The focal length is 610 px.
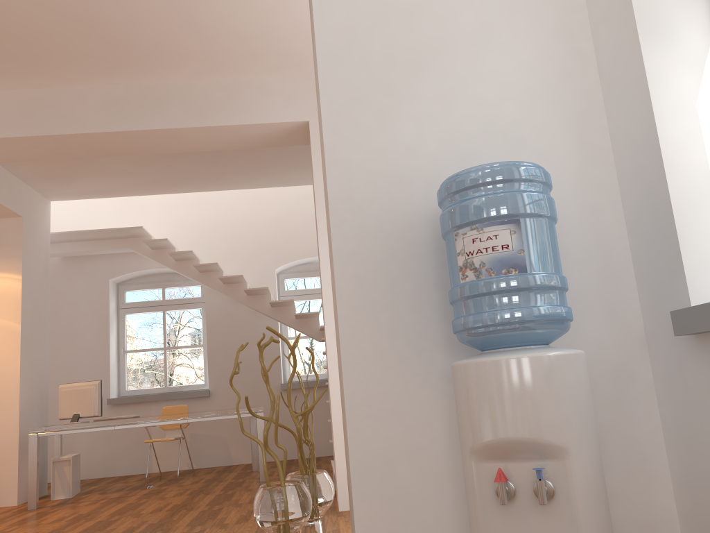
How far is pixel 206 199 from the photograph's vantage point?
29.1 ft

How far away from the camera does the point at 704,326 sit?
181 centimetres

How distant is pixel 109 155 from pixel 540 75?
4034mm

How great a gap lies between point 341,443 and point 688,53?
3338 mm

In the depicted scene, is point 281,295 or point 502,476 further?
point 281,295

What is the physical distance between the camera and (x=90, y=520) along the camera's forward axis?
16.2 feet

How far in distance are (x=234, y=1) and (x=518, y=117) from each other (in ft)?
8.04

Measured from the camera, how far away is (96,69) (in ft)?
15.4

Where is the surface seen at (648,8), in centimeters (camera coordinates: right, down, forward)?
(104, -91, 218)

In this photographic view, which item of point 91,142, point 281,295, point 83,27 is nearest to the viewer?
point 83,27

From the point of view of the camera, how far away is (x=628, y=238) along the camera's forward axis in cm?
233

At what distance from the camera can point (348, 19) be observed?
244cm

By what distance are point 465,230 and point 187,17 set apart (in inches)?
122

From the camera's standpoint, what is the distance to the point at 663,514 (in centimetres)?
213

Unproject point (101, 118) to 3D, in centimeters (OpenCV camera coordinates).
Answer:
(-201, -117, 487)

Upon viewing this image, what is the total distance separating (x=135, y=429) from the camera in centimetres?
817

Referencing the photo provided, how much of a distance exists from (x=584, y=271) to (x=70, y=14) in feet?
11.9

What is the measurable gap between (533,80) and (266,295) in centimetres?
593

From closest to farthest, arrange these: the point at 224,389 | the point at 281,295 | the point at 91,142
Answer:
the point at 91,142 < the point at 224,389 < the point at 281,295

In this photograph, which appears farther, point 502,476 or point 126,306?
point 126,306

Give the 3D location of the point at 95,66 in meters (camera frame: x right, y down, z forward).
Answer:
(-1.96, -1.51, 4.65)

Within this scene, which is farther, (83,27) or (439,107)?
(83,27)

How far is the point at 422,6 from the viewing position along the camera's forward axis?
2.47m
